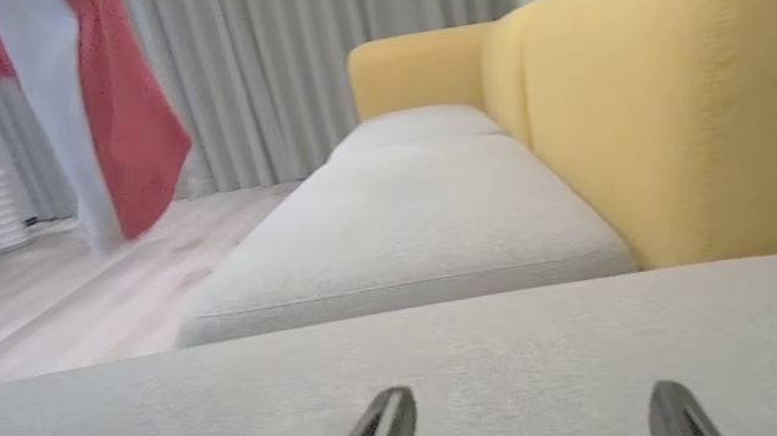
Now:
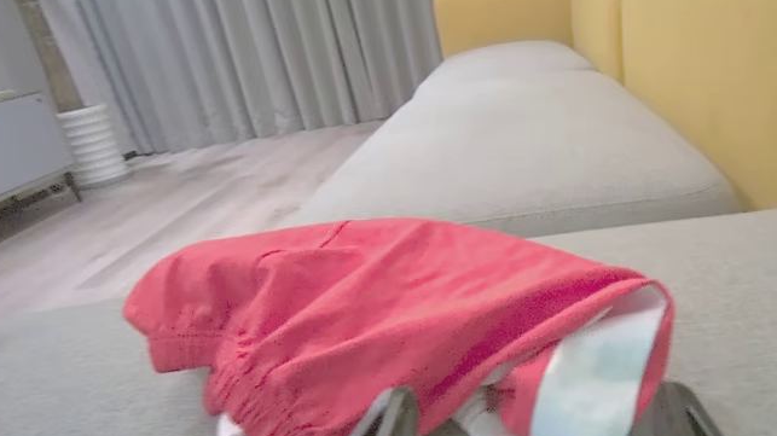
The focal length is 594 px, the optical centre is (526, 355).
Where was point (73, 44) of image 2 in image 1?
out of view
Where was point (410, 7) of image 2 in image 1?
[325, 71]
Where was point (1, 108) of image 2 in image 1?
out of view
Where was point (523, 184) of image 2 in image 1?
[429, 249]
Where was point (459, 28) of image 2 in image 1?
[374, 93]
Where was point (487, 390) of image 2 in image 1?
out of view
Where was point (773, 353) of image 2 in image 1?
[638, 410]
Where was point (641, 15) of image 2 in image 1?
[542, 84]
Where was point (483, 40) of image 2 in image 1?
[399, 104]
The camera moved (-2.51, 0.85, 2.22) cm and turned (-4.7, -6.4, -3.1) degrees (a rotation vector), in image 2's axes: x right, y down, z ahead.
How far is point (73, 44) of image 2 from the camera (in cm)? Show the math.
Match in image 1: out of view, so can't triangulate
Depth by eye ≈ 316.5 cm
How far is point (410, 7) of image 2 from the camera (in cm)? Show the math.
Match in image 1: (325, 71)
Lens distortion: small
With the camera's turn undone = (325, 71) rotated by (4.7, 6.4, 3.1) degrees = (406, 9)
Shift in x = 406 − 410 = -4 px, too small to triangulate
Depth by eye ≈ 337.7 cm
